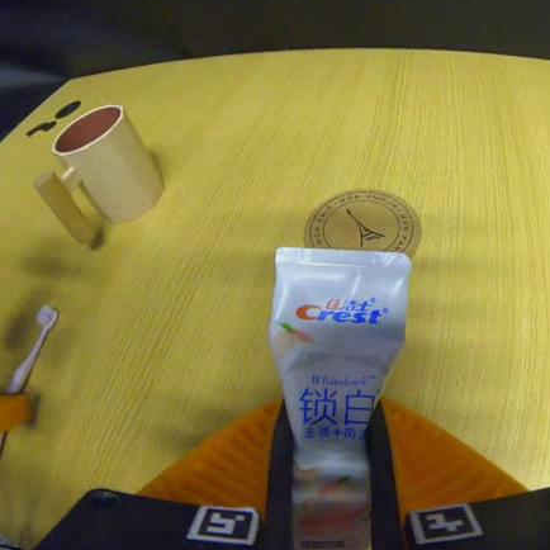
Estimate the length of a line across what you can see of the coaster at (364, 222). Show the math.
Physical size ~ 8.6 cm
Opposite edges: (311, 216), (418, 226)
Size in the image = sqrt((418 - 311)**2 + (226 - 216)**2) = 107 px
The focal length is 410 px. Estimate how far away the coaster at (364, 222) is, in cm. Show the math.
Depth = focal length * physical size / size in the image = 410 * 8.6 / 107 = 33.0 cm
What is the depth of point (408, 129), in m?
0.397
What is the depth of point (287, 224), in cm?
32.9
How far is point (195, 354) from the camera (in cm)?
25.9
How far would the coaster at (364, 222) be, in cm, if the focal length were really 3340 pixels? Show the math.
Depth = focal length * physical size / size in the image = 3340 * 8.6 / 107 = 268.4 cm
